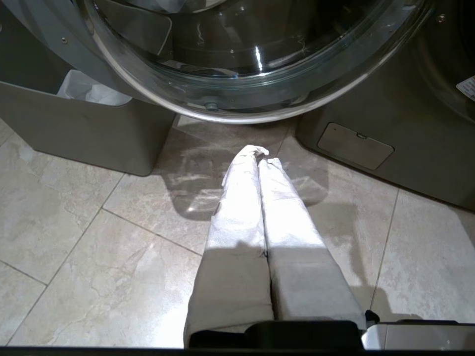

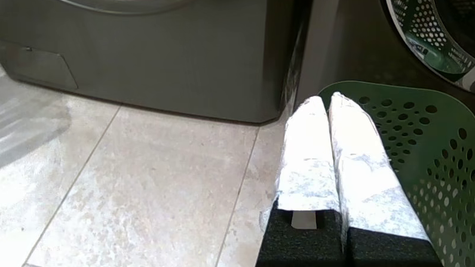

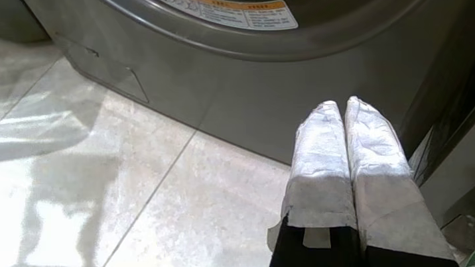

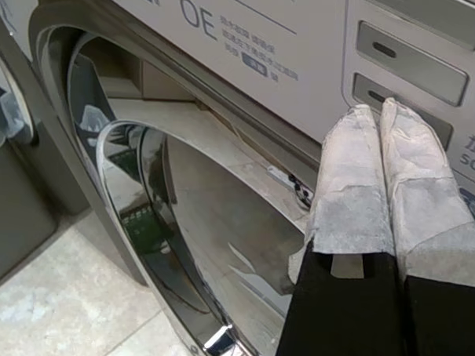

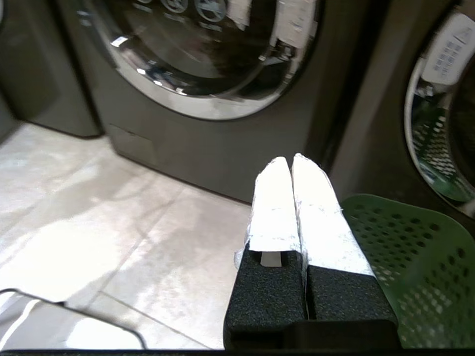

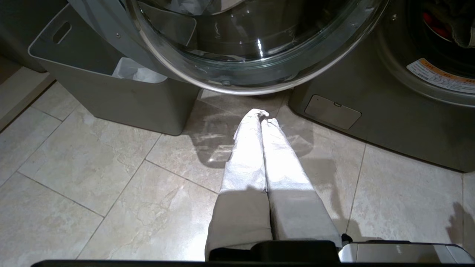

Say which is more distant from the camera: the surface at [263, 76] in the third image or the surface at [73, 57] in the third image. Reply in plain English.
Comparing how far the surface at [263, 76] in the third image and the surface at [73, 57] in the third image are from the camera, the farther is the surface at [73, 57] in the third image.
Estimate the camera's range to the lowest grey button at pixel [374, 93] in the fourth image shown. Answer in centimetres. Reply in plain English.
From the lens, the lowest grey button at pixel [374, 93] in the fourth image shown is about 12.5cm away.
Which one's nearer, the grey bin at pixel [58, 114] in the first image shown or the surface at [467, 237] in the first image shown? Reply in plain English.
Between the grey bin at pixel [58, 114] in the first image shown and the surface at [467, 237] in the first image shown, the one more in the foreground is the grey bin at pixel [58, 114] in the first image shown.
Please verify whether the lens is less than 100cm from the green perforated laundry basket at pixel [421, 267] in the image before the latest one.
Yes.
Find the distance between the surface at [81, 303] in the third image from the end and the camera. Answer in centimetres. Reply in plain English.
In camera coordinates, the surface at [81, 303] in the third image from the end has a depth of 111.9cm.
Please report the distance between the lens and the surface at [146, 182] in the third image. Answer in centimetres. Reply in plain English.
The scene depth at the surface at [146, 182] in the third image is 81.0cm.
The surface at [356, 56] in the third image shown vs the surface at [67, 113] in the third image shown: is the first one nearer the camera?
Yes.
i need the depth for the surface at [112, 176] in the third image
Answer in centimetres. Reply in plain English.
The z-distance from the camera to the surface at [112, 176] in the third image is 82.0cm.
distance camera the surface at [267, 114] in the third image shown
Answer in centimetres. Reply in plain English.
From the lens, the surface at [267, 114] in the third image shown is about 65.5cm away.
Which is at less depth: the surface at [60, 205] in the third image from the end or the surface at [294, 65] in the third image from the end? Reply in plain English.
Depth-wise, of the surface at [60, 205] in the third image from the end and the surface at [294, 65] in the third image from the end, the nearer is the surface at [294, 65] in the third image from the end.
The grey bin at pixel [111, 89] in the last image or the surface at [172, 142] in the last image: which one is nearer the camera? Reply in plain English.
In the depth comparison of the grey bin at pixel [111, 89] in the last image and the surface at [172, 142] in the last image, the closer one is the grey bin at pixel [111, 89] in the last image.
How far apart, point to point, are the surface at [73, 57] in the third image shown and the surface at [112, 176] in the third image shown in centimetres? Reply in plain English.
The distance separating the surface at [73, 57] in the third image shown and the surface at [112, 176] in the third image shown is roughly 23.1cm.
